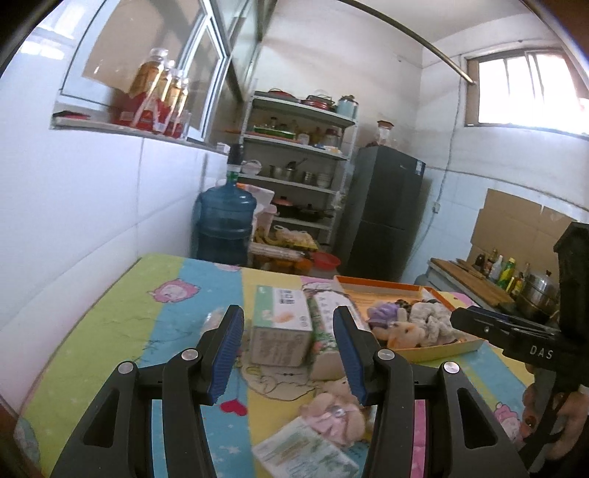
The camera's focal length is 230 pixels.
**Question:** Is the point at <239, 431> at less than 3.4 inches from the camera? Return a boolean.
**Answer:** false

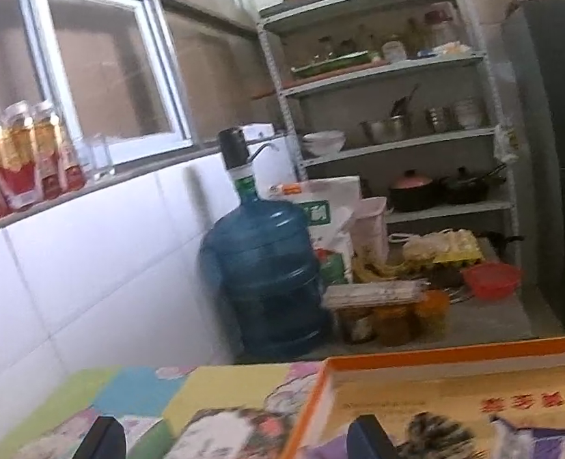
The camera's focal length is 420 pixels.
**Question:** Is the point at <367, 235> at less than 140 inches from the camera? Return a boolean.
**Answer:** true

